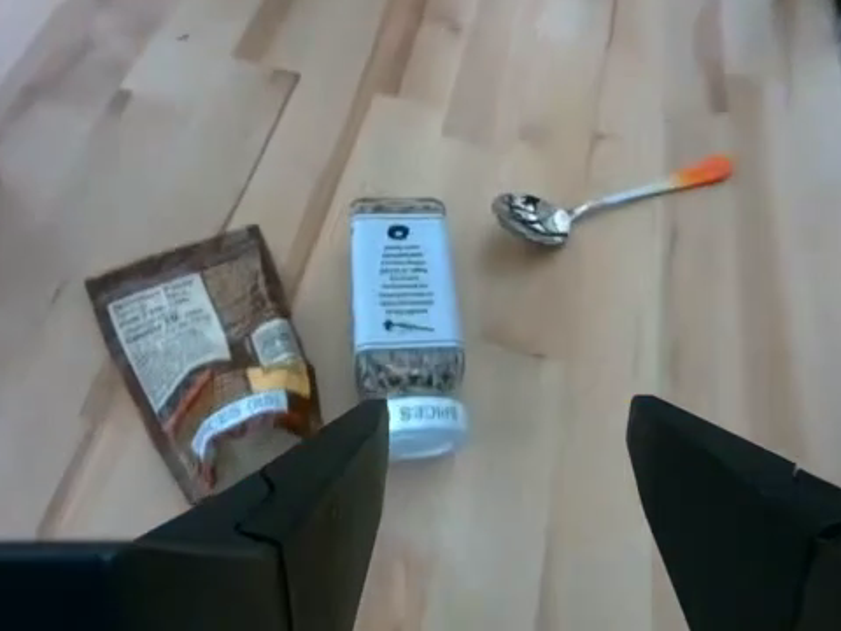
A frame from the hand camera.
Does the brown snack packet located at column 188, row 305 lie within pixel columns 0 to width / 2?
[A] yes [B] no
A
Suppose a bug flipped the camera feed horizontally. Would the brown snack packet located at column 188, row 305 then show up to the left or right of the spice jar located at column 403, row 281?
[A] left [B] right
B
